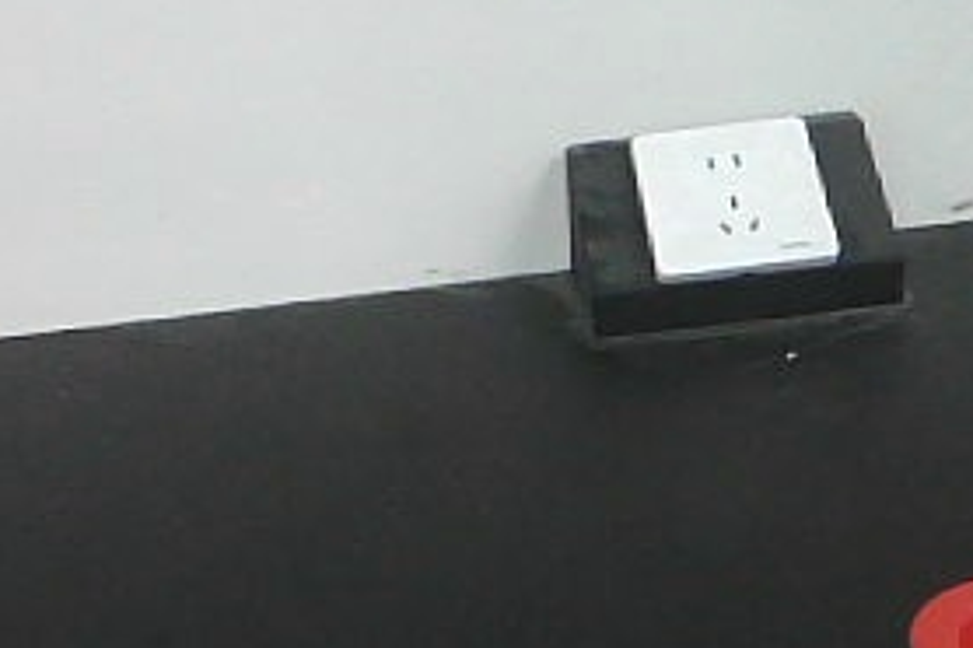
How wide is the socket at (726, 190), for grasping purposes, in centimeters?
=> 8.5 cm
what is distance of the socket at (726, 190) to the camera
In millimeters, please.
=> 832 mm
